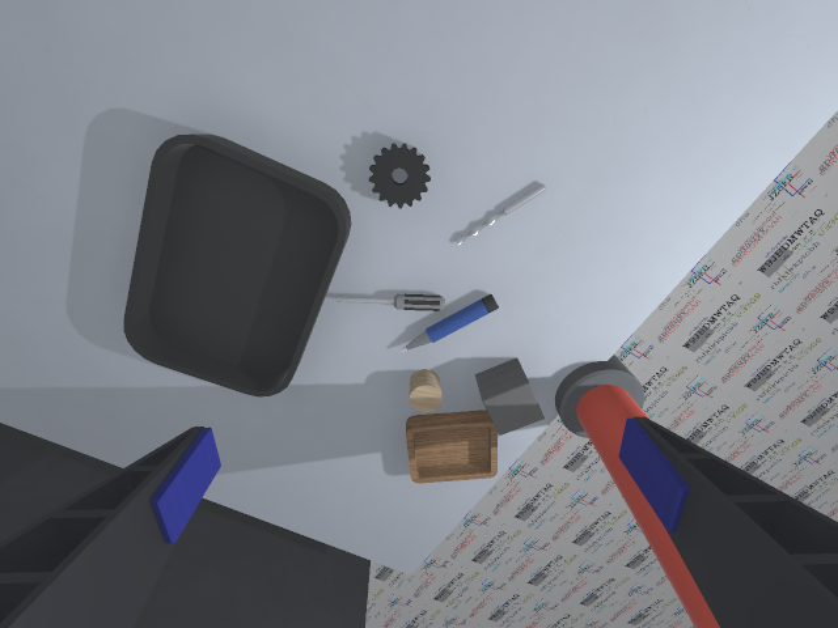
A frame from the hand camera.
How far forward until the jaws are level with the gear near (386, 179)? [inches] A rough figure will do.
11 in

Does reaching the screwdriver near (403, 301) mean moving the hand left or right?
left

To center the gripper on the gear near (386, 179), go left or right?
left

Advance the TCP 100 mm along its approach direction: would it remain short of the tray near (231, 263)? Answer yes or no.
yes

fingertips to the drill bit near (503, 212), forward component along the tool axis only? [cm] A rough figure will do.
28 cm

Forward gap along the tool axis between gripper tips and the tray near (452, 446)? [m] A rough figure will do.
0.29 m

